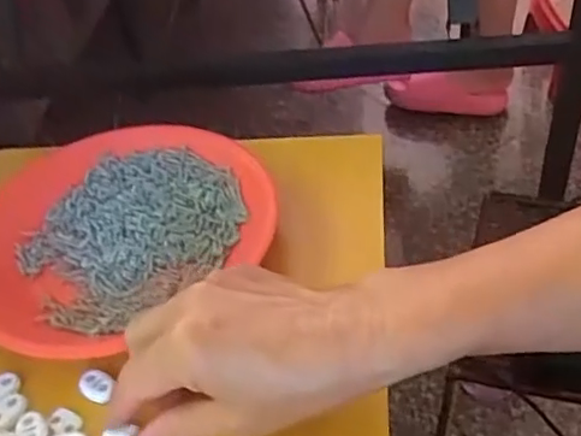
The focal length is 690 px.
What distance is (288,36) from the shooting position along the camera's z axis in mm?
1882

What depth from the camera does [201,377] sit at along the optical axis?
1.000 ft

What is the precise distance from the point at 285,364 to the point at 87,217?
22.4cm

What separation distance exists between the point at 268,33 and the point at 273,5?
0.333 feet

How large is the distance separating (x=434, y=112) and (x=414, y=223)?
0.301 metres

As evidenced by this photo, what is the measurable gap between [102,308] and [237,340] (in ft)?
0.467

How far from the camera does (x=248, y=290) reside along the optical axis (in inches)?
12.72

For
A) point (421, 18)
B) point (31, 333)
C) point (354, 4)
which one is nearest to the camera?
point (31, 333)

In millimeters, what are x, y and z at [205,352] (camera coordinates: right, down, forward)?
(-37, 59, 304)

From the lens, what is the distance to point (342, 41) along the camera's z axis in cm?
125.9

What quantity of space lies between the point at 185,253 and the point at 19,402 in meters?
0.126

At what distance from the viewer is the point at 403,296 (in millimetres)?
313

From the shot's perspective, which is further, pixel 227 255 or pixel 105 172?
pixel 105 172

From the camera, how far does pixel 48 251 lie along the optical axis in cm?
45.7

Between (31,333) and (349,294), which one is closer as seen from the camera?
(349,294)

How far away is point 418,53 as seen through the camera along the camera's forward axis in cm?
68.9

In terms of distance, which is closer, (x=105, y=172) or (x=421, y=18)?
(x=105, y=172)

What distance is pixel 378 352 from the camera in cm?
30.2

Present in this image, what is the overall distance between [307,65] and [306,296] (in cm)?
43.0

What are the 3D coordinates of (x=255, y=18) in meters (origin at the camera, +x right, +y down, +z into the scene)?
(-0.093, -0.535, 1.861)

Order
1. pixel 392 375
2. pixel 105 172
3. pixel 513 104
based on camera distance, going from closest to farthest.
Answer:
pixel 392 375 < pixel 105 172 < pixel 513 104

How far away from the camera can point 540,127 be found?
4.363 feet

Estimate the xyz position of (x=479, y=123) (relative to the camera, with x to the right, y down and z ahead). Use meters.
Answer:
(0.371, -0.185, 1.344)
